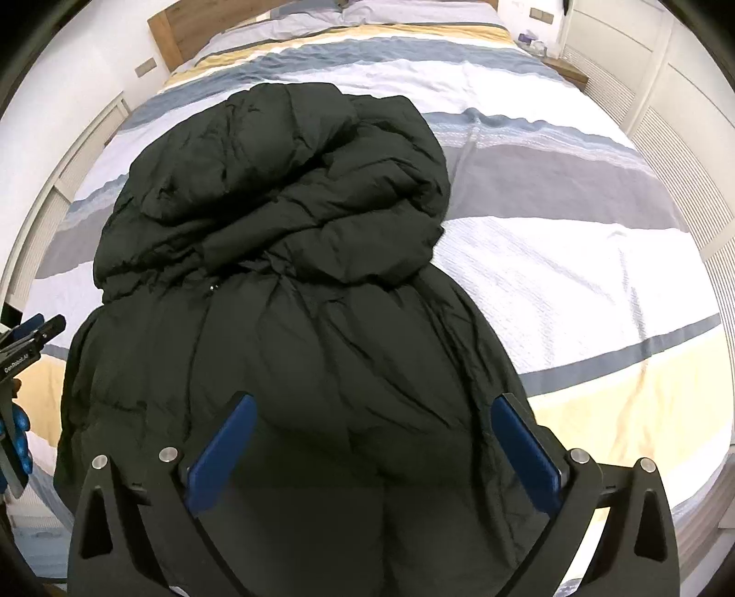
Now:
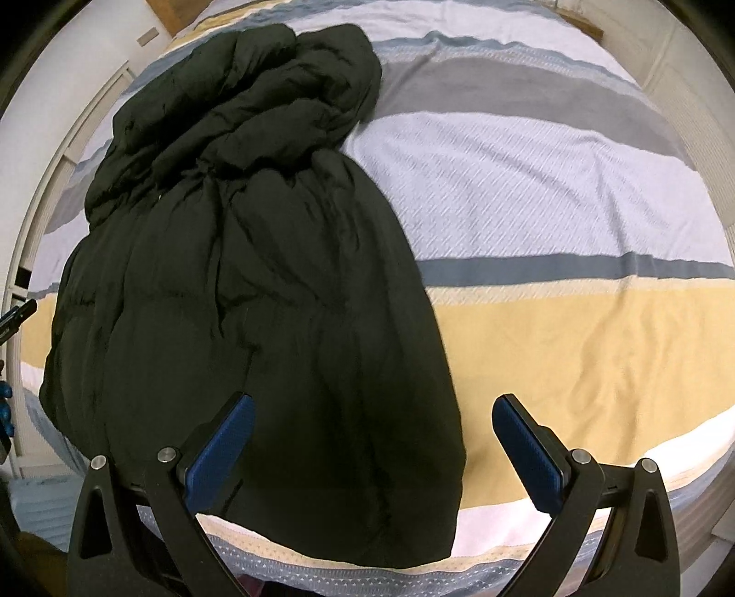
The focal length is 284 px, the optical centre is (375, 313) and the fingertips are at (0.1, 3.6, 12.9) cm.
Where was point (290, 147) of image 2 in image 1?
[401, 266]
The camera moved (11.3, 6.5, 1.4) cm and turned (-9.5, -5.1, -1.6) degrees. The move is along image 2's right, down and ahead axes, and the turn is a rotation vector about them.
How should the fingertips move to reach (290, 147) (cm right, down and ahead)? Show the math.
Same point in image 1: (401, 266)
Lens distortion: too large to triangulate
Depth by eye ≈ 20.6 cm
Right of the camera ≈ -7.4 cm
Down from the camera ≈ -14.3 cm
From the fingertips = (right, down, depth) − fingertips = (-7.4, -14.3, 20.6) − (0.1, 3.6, 12.9) = (-7.5, -17.9, 7.7) cm
Between the fingers? no
